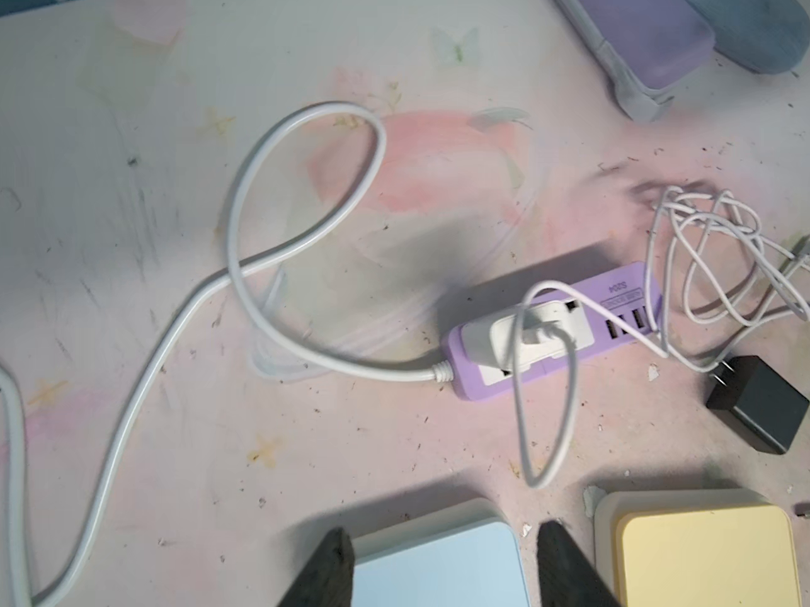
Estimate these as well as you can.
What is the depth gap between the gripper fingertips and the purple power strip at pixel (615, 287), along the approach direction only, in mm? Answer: ~203 millimeters
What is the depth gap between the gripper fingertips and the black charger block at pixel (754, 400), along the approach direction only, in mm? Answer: ~176 millimeters
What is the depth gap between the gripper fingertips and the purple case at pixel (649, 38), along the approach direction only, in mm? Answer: ~301 millimeters
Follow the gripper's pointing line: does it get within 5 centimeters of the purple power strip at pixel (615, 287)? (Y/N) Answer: N
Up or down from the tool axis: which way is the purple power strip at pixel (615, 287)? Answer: down
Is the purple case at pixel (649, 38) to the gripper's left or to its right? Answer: right
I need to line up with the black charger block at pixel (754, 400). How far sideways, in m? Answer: 0.224 meters right
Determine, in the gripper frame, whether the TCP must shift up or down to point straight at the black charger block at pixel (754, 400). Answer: down
